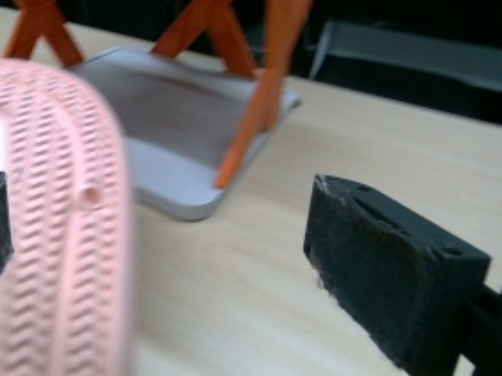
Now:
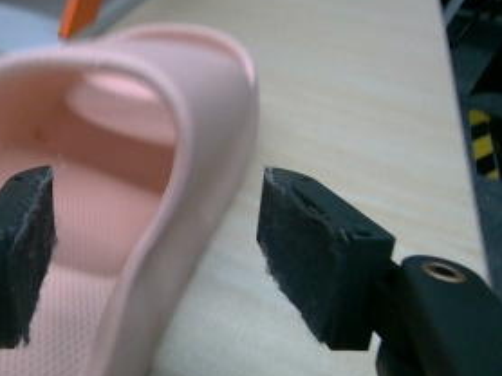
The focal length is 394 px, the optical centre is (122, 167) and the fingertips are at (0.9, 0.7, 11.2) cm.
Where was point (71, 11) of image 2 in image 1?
[230, 166]
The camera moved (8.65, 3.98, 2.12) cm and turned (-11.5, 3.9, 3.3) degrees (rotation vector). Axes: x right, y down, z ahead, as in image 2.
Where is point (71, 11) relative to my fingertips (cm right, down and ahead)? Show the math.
Same point in image 1: (230, 166)
Lens distortion: small
Without the rotation = (230, 166) rotated by (11.5, -3.9, -3.3) degrees = (201, 81)
Shift in x = 201 − 71 = 130 px
Pixels from centre = 201 − 122 = 79 px
Depth = (focal length × move right − pixels from centre × move ahead) / shift = (394 × 8.65 − 79 × 2.12) / 130 = (3408.1 − 167.48) / 130 = 3240.62 / 130 = 24.9 cm
Right of the camera = (x − centre x) × depth / focal length = (71 − 122) × 24.9 / 394 = -3.2 cm
Down from the camera = (y − centre y) × depth / focal length = (11 − 167) × 24.9 / 394 = -9.9 cm
Offset = (right, down, depth) − fingertips = (-3.2, -9.9, 24.9) − (0.9, 0.7, 11.2) = (-4.1, -10.6, 13.7) cm
Between the fingers? no
